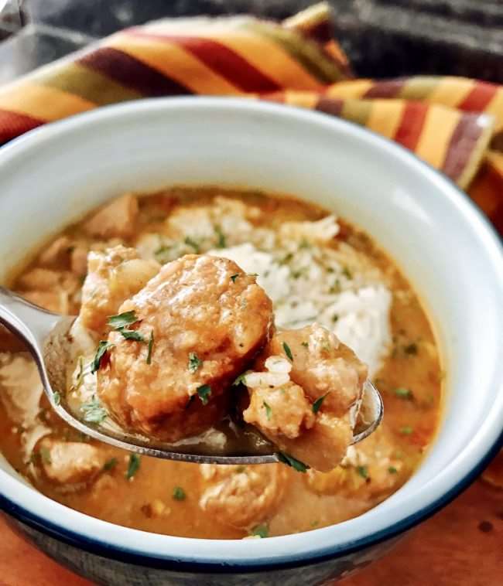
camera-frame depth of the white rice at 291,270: 26.3 centimetres.
